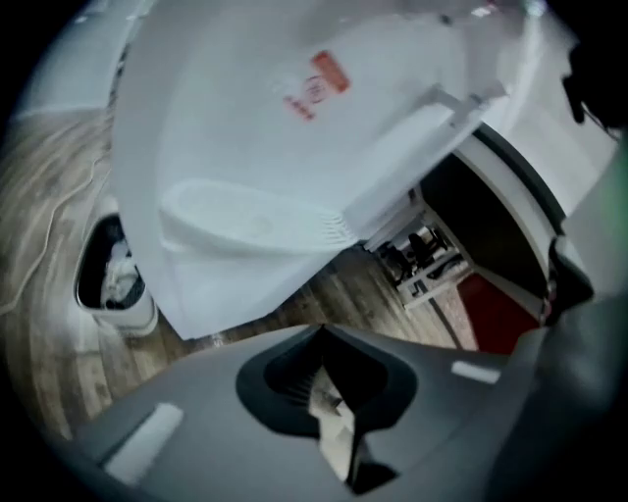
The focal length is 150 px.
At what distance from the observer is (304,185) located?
148 millimetres

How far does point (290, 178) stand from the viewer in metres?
0.133

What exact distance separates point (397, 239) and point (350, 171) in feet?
5.221

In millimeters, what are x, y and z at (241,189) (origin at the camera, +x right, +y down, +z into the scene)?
(-63, -53, 114)

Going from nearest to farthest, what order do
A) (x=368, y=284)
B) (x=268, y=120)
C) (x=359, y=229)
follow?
(x=268, y=120) < (x=359, y=229) < (x=368, y=284)

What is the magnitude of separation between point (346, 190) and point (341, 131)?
0.082m

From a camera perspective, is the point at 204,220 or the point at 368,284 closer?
the point at 204,220

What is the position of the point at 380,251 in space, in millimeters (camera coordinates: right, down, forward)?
(689, 2, 1512)

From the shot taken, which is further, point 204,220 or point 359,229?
point 359,229

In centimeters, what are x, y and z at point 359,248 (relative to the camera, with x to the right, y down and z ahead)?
(38.4, -2.4, 126.7)

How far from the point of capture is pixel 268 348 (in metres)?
0.069

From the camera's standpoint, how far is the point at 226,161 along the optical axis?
3.55 inches

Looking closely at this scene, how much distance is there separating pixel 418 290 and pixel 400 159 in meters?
1.581

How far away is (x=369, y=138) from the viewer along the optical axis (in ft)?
0.410

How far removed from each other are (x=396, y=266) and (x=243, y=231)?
165.4cm

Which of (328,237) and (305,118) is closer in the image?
(305,118)

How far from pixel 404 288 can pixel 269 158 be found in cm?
149.7

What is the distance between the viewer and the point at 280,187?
13.6 cm

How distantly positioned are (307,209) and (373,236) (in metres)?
1.290

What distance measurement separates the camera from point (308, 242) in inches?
5.52

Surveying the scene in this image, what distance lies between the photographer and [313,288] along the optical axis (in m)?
0.688

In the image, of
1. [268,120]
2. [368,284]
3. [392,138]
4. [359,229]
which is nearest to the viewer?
[268,120]

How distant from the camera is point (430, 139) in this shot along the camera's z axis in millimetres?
139
